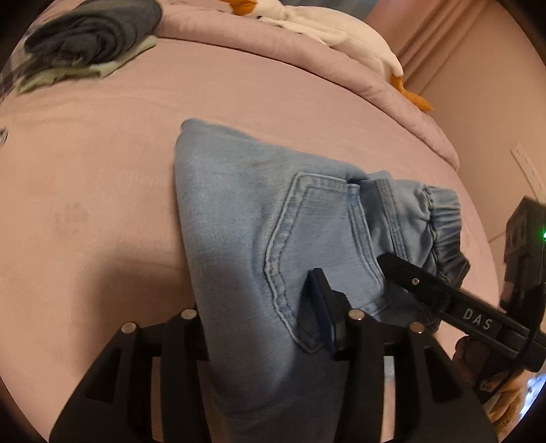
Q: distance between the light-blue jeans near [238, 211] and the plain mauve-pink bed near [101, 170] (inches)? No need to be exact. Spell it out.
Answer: Four inches.
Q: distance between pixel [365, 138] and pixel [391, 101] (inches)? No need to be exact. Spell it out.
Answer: Thirteen inches.
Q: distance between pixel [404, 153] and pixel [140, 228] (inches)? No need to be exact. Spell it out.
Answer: Nineteen inches.
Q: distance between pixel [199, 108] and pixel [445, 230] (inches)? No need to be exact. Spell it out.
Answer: Ten inches.
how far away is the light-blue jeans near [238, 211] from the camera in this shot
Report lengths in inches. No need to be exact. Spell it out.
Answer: Four inches.
